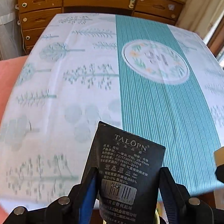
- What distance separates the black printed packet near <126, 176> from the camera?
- The z-distance from the camera to the black printed packet near <126, 176> is 100 mm.
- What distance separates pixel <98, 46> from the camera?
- The z-distance from the camera to pixel <98, 46> is 412 mm.
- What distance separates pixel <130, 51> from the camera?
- The z-distance from the camera to pixel <130, 51> is 415 mm.
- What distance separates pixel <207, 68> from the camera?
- The z-distance from the camera to pixel <207, 68> is 448 mm.
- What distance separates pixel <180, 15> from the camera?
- The z-distance from the camera to pixel <180, 15> is 893 mm.
